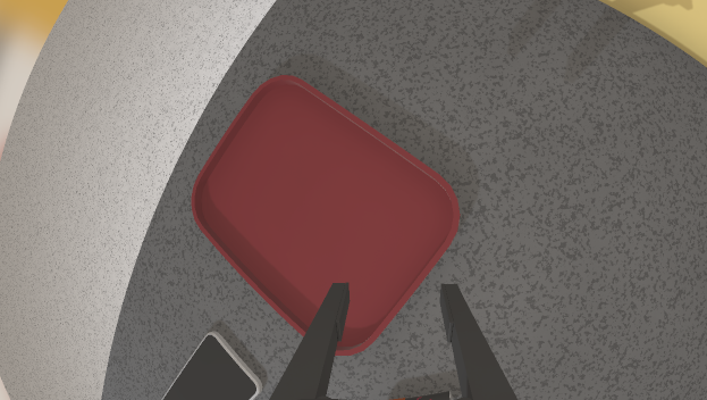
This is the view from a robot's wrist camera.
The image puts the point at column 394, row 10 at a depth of 27 centimetres.
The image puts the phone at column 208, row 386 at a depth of 28 centimetres.
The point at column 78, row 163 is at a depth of 190 centimetres.
